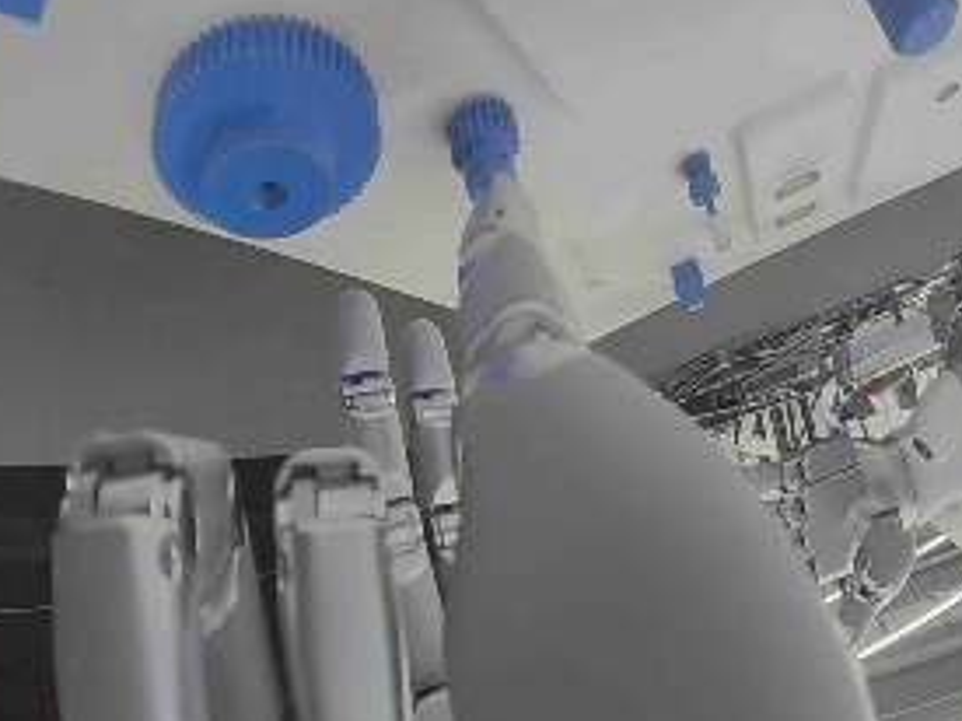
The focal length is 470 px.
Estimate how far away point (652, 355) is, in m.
0.51
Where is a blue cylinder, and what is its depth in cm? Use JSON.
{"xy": [897, 1], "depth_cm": 6.3}
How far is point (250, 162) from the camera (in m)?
0.09
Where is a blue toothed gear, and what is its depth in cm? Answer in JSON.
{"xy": [264, 124], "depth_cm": 9.1}
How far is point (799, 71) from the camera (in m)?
0.15
